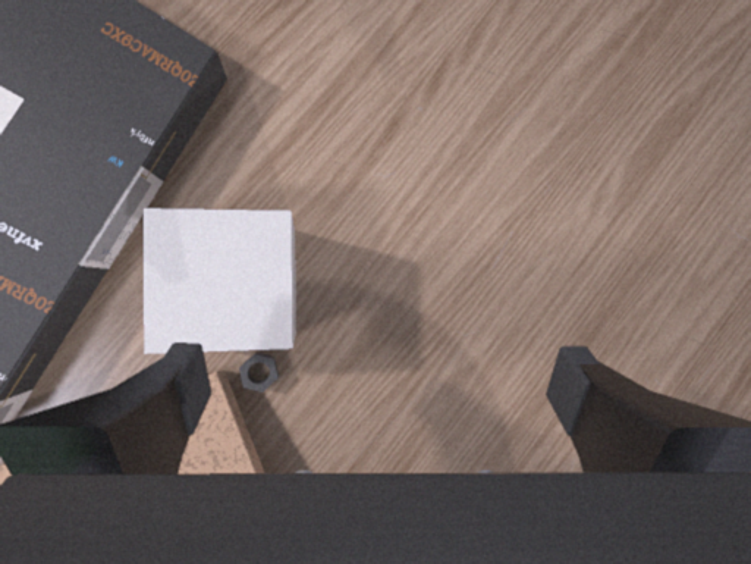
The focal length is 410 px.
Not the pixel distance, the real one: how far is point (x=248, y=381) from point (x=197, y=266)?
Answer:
Approximately 68 mm.
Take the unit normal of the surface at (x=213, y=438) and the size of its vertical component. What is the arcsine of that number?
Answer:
Approximately 81°.
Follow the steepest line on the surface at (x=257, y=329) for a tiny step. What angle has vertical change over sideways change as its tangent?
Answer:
Approximately 0°.
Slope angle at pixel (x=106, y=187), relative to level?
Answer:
Approximately 0°.
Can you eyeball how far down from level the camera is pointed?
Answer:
Approximately 81°.
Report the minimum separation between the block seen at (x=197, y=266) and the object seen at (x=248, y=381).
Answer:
Approximately 8 mm.
